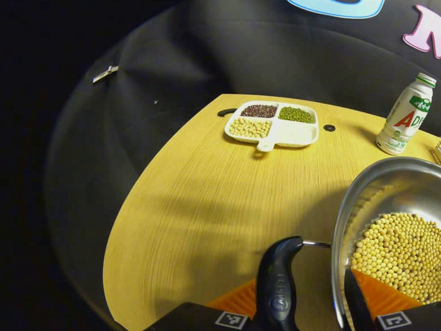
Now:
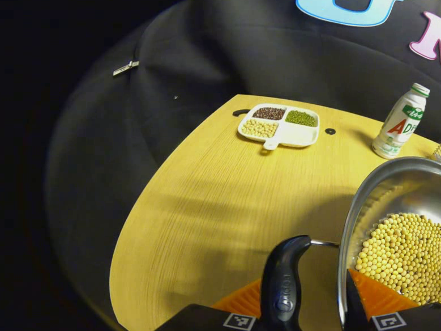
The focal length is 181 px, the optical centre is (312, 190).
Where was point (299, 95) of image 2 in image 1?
[290, 92]
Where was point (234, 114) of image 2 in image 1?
[219, 115]
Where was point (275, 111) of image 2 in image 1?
[266, 108]
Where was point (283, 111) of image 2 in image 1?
[275, 108]
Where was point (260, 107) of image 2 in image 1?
[248, 105]
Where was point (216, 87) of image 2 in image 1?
[199, 87]
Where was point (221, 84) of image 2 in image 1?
[204, 84]
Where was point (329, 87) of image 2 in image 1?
[321, 82]
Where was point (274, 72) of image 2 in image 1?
[261, 68]
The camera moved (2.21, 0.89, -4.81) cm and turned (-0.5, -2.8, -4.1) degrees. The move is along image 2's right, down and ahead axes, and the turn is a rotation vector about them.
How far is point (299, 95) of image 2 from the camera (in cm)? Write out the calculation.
Same point in image 1: (290, 92)
Lens distortion: too large to triangulate
Depth ≈ 52.5 cm
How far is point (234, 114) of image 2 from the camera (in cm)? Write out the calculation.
Same point in image 1: (219, 115)
Lens distortion: too large to triangulate
Depth ≈ 36.8 cm
